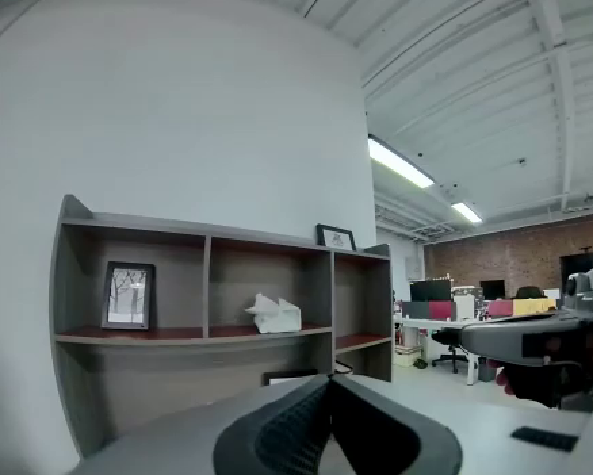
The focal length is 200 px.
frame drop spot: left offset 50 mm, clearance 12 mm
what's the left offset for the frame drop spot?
50 mm
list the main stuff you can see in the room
shelf unit, picture frames, white tissue-like item, desks, monitors, chairs, ceiling lights, robot arm, gripper
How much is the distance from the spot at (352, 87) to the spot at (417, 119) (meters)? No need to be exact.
Somewhere around 1.2 m.
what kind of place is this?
an office
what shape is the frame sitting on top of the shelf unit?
rectangular
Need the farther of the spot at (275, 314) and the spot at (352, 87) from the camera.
The spot at (352, 87), it's more distant.
